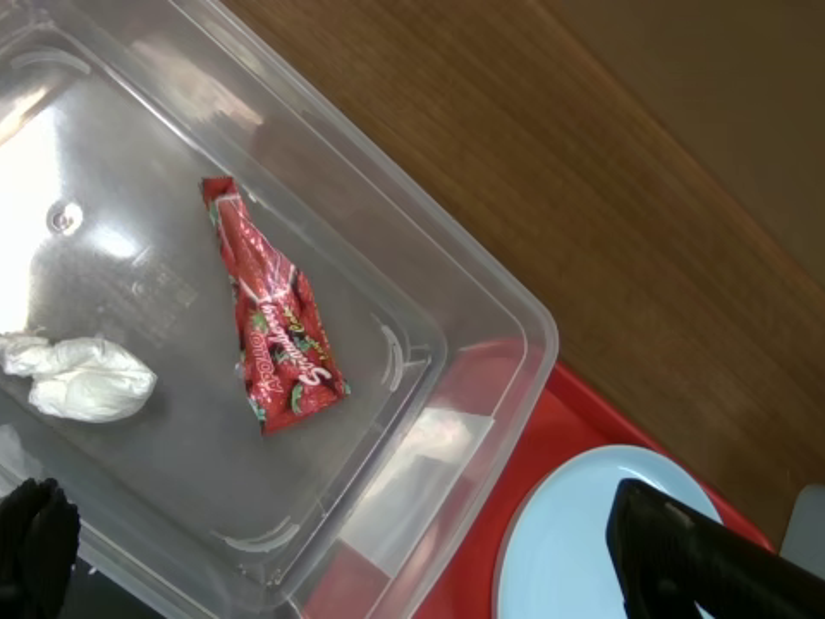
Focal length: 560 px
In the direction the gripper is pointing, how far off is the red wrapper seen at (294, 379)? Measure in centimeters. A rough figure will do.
18 cm

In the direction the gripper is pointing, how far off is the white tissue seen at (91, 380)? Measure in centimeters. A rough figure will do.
14 cm

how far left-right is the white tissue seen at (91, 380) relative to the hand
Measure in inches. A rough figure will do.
Left by 4 in

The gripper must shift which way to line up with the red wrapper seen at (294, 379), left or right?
Left

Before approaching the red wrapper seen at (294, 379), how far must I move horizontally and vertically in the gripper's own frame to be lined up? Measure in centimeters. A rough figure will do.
Left by 3 cm, down by 9 cm

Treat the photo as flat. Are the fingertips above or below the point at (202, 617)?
Above

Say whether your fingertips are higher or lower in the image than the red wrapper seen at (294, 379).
Lower

